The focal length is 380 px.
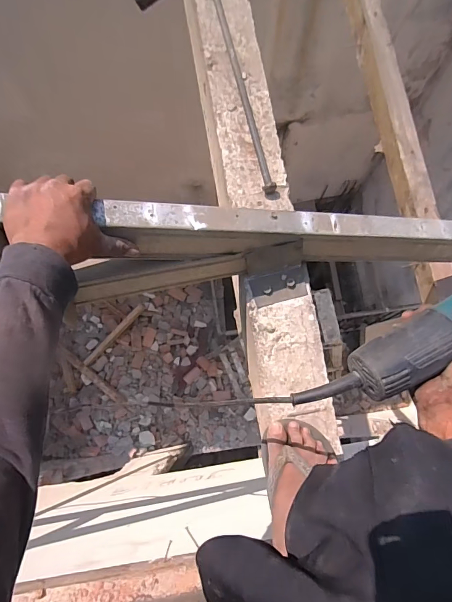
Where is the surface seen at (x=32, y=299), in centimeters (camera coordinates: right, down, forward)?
(-17.4, 0.0, 35.0)

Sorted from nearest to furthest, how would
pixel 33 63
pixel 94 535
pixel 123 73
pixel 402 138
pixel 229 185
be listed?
pixel 229 185 < pixel 402 138 < pixel 94 535 < pixel 33 63 < pixel 123 73

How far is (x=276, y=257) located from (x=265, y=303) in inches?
3.17

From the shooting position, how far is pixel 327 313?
187.7 cm

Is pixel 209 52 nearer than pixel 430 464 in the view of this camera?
No

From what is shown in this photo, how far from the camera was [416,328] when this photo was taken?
1.234 ft

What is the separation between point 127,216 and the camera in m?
0.487

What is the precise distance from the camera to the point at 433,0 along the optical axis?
2047mm

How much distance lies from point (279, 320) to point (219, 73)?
18.63 inches

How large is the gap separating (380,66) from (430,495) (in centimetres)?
107.6

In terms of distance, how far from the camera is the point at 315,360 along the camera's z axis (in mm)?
607

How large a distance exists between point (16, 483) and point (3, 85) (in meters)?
2.403

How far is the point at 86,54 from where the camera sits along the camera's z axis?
2.235 metres

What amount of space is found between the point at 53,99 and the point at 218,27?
1.913 meters

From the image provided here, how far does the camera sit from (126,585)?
2.260 ft

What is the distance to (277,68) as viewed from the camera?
228.2 cm

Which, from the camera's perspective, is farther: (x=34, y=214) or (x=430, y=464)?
(x=34, y=214)

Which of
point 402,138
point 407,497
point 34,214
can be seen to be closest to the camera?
point 407,497

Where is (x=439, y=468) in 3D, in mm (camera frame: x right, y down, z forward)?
(110, 86, 184)

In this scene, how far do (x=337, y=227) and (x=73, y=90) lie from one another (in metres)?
2.298

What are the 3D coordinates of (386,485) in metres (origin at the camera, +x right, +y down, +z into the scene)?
(0.086, 0.099, 0.192)

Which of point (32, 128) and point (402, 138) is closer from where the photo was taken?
point (402, 138)

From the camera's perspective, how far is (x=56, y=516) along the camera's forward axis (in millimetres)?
1426
